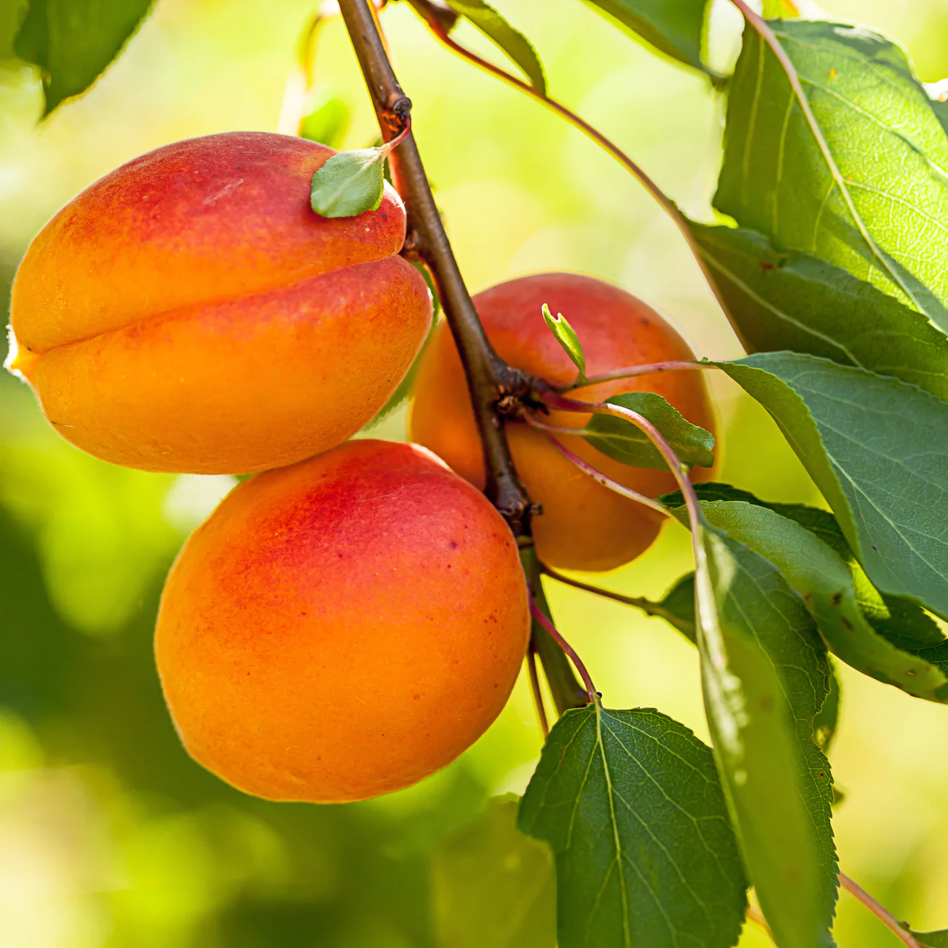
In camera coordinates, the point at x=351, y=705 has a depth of 0.182 metres.
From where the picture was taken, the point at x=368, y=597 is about 0.183 metres away.
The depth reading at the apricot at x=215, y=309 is 0.175 metres.
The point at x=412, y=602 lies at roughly 0.183 metres from the camera.
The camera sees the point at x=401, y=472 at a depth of 0.197 metres.
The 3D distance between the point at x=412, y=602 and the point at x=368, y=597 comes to 0.006 metres.
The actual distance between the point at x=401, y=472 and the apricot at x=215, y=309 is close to 0.036 metres.
